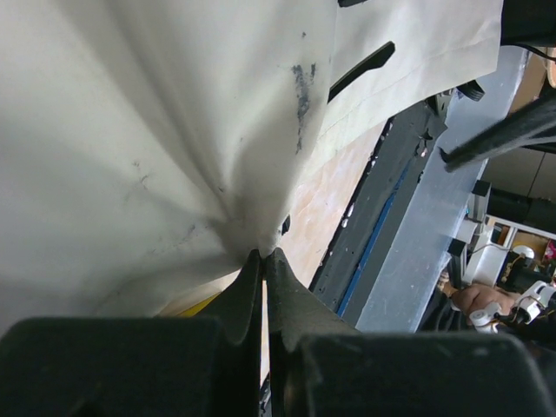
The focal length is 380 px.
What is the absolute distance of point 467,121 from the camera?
472 mm

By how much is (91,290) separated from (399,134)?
239mm

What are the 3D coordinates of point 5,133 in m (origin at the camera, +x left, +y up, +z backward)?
(0.056, 0.015, -0.075)

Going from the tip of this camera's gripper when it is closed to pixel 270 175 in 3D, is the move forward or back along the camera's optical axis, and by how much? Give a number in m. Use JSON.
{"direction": "back", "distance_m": 0.027}

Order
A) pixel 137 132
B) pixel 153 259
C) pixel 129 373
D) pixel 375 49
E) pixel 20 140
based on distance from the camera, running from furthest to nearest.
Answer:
pixel 375 49, pixel 153 259, pixel 137 132, pixel 20 140, pixel 129 373

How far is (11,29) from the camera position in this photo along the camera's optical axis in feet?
0.229

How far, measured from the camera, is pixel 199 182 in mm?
121

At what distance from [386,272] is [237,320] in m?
0.316

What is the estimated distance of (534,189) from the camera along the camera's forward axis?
4422 mm

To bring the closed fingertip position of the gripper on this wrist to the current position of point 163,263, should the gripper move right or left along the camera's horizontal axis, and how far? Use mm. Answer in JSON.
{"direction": "left", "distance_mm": 33}

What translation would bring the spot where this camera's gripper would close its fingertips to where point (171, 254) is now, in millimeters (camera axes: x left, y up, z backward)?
(31, 4, 25)

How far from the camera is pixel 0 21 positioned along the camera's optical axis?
2.68 inches

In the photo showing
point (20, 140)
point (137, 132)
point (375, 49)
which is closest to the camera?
point (20, 140)

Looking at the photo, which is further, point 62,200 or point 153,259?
point 153,259

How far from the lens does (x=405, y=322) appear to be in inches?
22.43

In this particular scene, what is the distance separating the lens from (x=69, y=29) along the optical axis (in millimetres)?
77

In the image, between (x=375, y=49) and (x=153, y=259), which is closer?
(x=153, y=259)

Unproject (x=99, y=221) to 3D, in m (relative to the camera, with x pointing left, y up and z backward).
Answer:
(0.048, -0.004, -0.098)

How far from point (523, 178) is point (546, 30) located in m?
4.921

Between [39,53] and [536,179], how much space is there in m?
5.243

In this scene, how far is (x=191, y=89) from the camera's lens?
96 millimetres

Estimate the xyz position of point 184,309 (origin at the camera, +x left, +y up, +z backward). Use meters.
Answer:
(0.036, -0.039, -0.142)

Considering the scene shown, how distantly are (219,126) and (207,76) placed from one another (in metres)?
0.015

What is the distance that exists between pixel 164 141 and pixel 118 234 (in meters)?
0.029

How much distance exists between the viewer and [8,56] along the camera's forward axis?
0.232 feet

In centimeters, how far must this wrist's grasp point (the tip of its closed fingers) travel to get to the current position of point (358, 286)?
18.1
